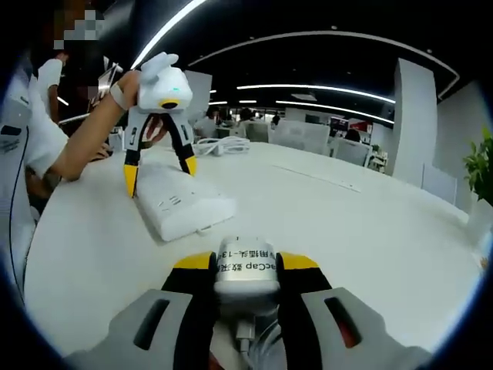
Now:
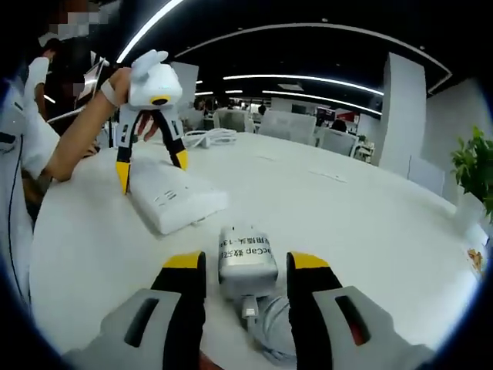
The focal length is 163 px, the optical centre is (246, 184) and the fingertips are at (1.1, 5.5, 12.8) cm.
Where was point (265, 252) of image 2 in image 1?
[268, 267]
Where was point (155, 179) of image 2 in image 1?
[161, 183]
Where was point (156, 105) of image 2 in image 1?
[166, 109]
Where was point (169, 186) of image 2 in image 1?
[174, 191]
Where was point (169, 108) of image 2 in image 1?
[179, 112]
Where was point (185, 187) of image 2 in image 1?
[191, 193]
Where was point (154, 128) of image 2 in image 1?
[163, 132]
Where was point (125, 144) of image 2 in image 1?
[134, 147]
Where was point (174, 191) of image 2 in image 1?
[179, 197]
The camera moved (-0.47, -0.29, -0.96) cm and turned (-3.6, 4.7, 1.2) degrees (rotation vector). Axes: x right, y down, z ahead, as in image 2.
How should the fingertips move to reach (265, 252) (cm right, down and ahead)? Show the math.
Match in image 1: (268, 267)
Lens distortion: small
With the camera's turn undone = (268, 267) rotated by (3.6, -4.7, -1.2) degrees = (256, 254)
Shift in x = 256 − 265 = -9 px, too small to triangulate
Estimated depth ≈ 9.4 cm
Right of the camera ≈ 1.2 cm
Down from the camera ≈ 4.2 cm
Offset = (right, down, depth) − fingertips = (1.2, 4.2, 9.4) − (1.1, 5.5, 12.8) = (0.1, -1.3, -3.4) cm
Between the fingers? maybe
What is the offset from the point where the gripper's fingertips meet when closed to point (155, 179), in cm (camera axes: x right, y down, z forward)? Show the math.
Match in image 1: (161, 183)
Lens distortion: too large to triangulate
Estimated depth ≈ 19.3 cm
Right of the camera ≈ -12.0 cm
Down from the camera ≈ -0.6 cm
Offset = (right, down, depth) − fingertips = (-12.0, -0.6, 19.3) − (1.1, 5.5, 12.8) = (-13.1, -6.1, 6.5) cm
Between the fingers? no
